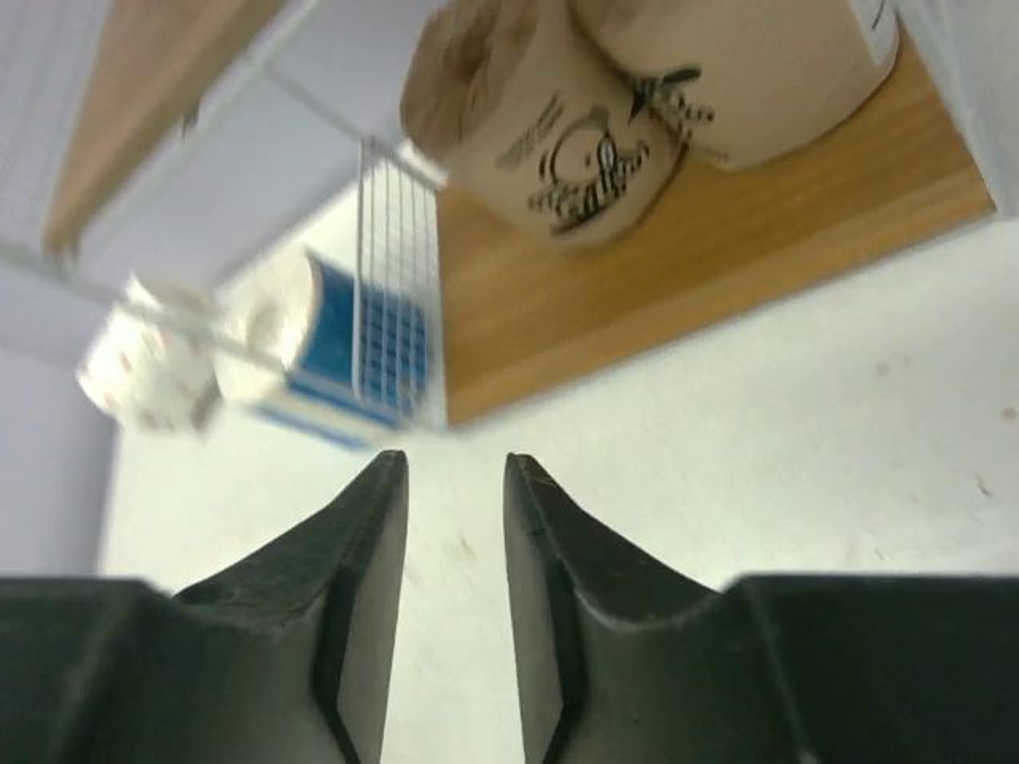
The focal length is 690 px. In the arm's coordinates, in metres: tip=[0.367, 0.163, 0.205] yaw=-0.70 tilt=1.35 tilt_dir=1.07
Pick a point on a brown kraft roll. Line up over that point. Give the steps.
Brown kraft roll: pixel (521, 118)
Going straight down, the gripper lands at: (771, 567)
Offset right in the image ~ -0.038 m
Offset up in the image ~ 0.183 m
Image right, in the arm's axes = (cos(yaw), sin(yaw)) = (cos(-0.70), sin(-0.70)) = (0.765, -0.644)
Image up, in the arm's axes = (-sin(yaw), cos(yaw)) = (0.644, 0.765)
Move = offset right * image right + offset up * image up = -0.038 * (0.765, -0.644) + 0.183 * (0.644, 0.765) = (0.089, 0.164) m
New position = tip + move = (0.367, 0.163) + (0.089, 0.164) = (0.456, 0.327) m
Length of the move = sqrt(0.089**2 + 0.164**2) = 0.187 m
Already lined up (within 0.02 m)? 0.187 >= 0.02, so no
